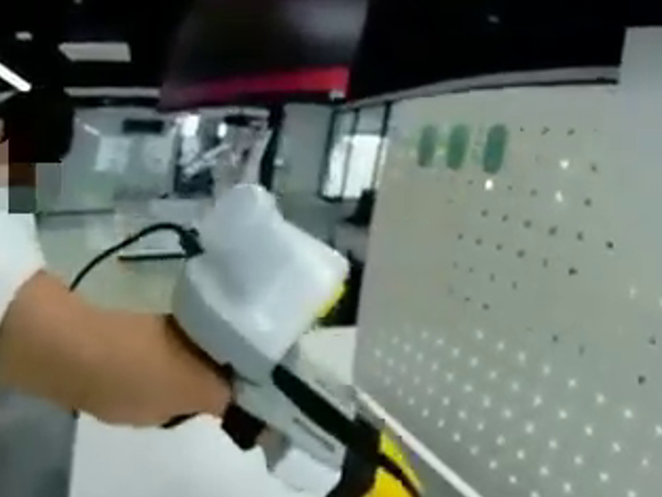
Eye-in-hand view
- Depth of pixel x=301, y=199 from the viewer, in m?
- ~5.453 metres
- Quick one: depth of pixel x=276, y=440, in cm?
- ~20.4 centimetres
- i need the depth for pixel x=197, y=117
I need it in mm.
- ~5307 millimetres
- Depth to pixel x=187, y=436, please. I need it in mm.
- ~424 millimetres
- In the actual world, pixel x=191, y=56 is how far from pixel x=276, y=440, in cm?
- ~104.2 centimetres
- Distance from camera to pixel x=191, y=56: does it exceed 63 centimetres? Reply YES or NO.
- YES
